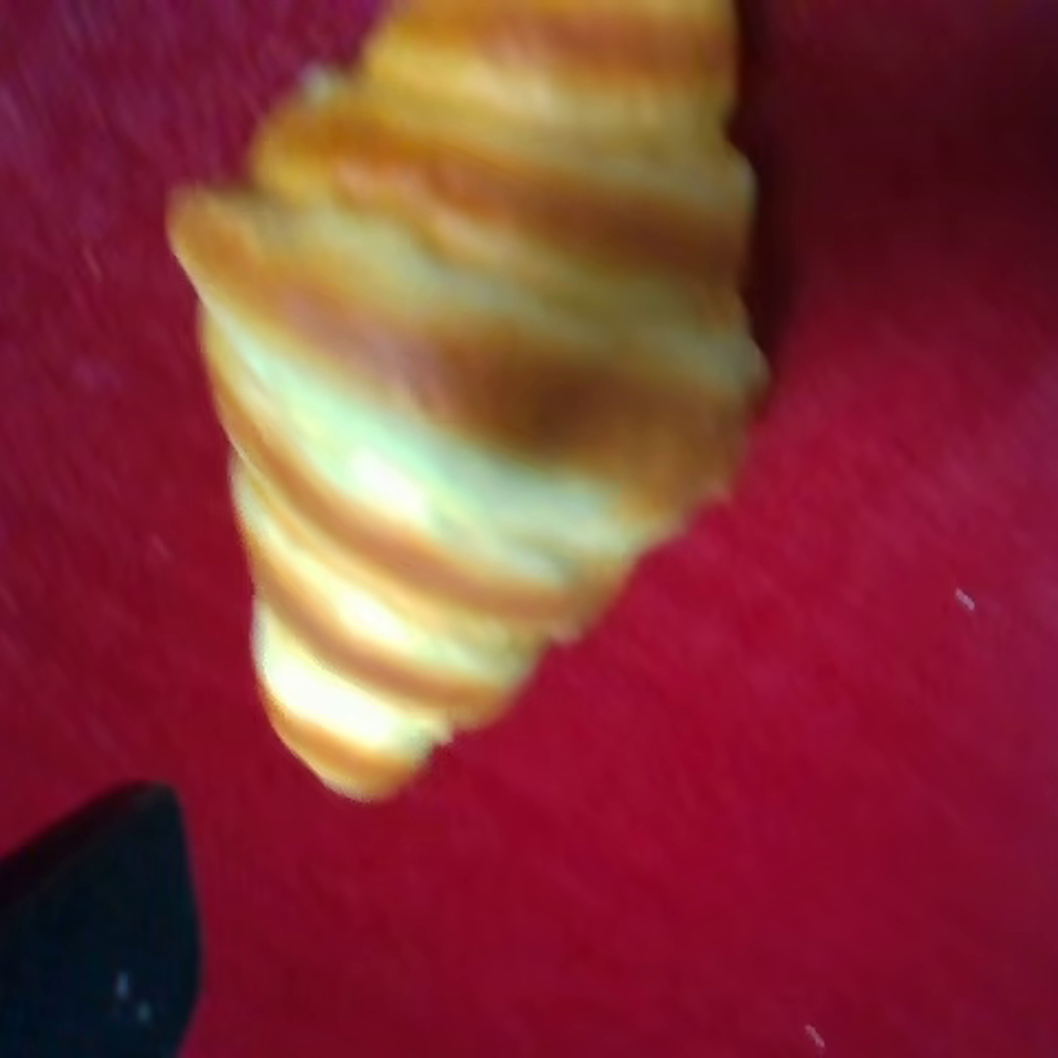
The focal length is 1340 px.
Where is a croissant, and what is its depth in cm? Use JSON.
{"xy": [483, 362], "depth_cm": 17.4}
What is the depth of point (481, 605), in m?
0.198
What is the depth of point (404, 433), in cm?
17.6
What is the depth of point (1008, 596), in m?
0.251
